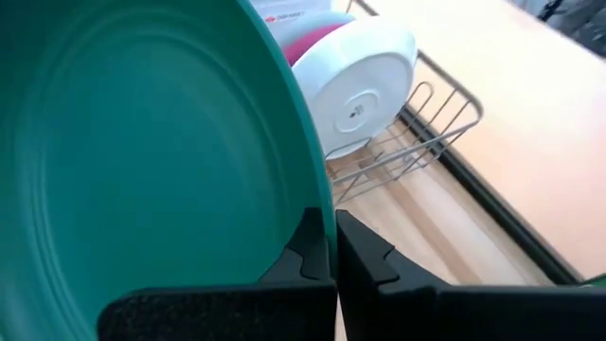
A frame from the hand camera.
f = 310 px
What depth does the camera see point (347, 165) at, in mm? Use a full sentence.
The depth of point (347, 165) is 506 mm.
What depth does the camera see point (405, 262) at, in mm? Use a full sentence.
The depth of point (405, 262) is 69 mm.
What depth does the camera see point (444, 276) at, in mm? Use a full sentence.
The depth of point (444, 276) is 418 mm.
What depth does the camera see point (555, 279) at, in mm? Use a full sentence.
The depth of point (555, 279) is 430 mm.
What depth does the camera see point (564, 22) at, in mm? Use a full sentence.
The depth of point (564, 22) is 2270 mm.
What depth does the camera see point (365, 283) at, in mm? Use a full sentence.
The depth of point (365, 283) is 67 mm.
